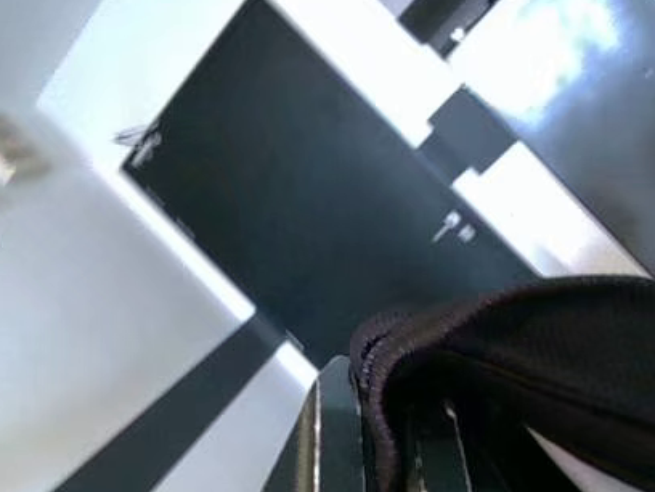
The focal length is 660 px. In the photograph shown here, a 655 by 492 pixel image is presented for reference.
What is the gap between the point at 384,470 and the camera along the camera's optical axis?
0.235 ft

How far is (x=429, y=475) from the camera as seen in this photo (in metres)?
0.069

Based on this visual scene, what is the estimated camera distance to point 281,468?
0.247 feet

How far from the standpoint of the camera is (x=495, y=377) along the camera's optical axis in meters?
0.079

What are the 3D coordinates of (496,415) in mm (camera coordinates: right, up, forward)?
(21, -21, 81)

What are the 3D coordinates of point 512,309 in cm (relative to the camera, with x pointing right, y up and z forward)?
(2.4, -0.8, 8.3)

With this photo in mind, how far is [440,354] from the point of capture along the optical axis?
0.080 m

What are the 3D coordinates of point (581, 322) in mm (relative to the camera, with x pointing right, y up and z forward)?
(33, -10, 84)

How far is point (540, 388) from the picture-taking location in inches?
3.11

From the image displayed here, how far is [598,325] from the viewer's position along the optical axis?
84mm

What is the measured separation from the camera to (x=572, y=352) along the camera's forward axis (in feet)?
0.268

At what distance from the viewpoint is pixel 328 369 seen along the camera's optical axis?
8.4 centimetres
